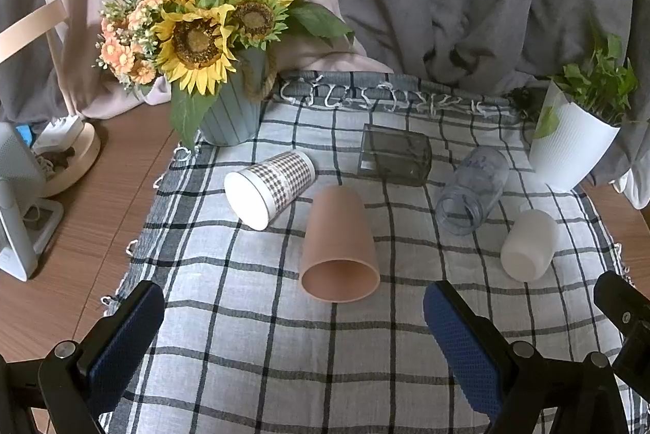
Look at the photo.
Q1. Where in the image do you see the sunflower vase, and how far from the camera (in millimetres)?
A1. (228,112), 416 mm

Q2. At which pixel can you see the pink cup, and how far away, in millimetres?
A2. (339,246), 265 mm

